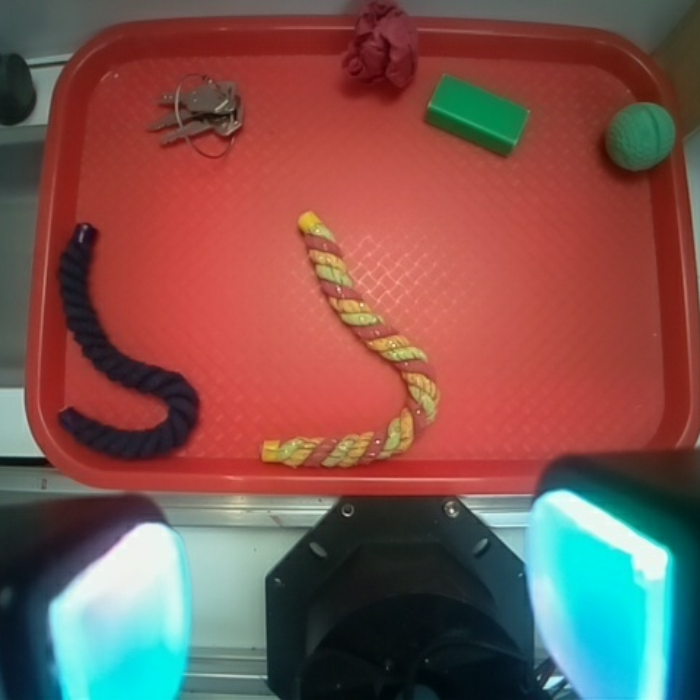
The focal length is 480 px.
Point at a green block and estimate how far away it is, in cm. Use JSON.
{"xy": [479, 113], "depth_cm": 30.4}
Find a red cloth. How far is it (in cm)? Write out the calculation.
Pixel: (381, 47)
Endpoints: (353, 34), (416, 53)
Apparent span = √((416 - 353)² + (53 - 34)²) = 66 px
Actual span ≈ 4.1 cm
Distance = focal length × actual span / apparent span = 480 × 4.1 / 66 = 29.8 cm
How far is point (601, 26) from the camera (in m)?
0.304
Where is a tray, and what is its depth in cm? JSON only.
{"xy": [355, 471], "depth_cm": 28.5}
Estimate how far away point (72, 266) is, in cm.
28.8
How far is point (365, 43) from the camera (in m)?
0.282
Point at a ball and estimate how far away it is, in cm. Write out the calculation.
Pixel: (639, 134)
Endpoints: (605, 137), (675, 137)
Apparent span = 675 - 605 = 70 px
Actual span ≈ 4.4 cm
Distance = focal length × actual span / apparent span = 480 × 4.4 / 70 = 30.2 cm
